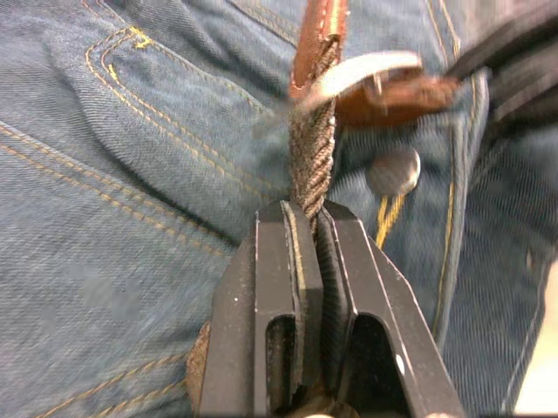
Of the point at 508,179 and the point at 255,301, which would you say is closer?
the point at 255,301

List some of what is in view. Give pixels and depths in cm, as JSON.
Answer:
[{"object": "braided belt", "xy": [312, 156], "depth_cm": 8.1}]

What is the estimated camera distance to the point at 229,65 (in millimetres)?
169

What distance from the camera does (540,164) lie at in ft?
0.413

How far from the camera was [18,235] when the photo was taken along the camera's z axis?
0.109 meters

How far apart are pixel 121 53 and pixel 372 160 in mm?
126

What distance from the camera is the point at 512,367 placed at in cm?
11.4

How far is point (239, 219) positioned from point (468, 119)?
0.278 feet

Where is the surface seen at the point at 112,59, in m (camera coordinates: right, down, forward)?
(-0.075, -0.068, 0.156)

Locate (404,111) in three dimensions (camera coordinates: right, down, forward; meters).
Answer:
(0.041, -0.031, 0.110)

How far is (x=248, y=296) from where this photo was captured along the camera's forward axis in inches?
2.40

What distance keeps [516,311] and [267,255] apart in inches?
4.15

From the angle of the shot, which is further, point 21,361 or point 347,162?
point 347,162

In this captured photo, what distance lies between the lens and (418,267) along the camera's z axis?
101mm

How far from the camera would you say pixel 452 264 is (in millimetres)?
101

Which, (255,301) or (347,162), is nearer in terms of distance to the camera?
(255,301)

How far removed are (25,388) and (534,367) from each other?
156 mm

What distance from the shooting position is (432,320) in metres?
0.099
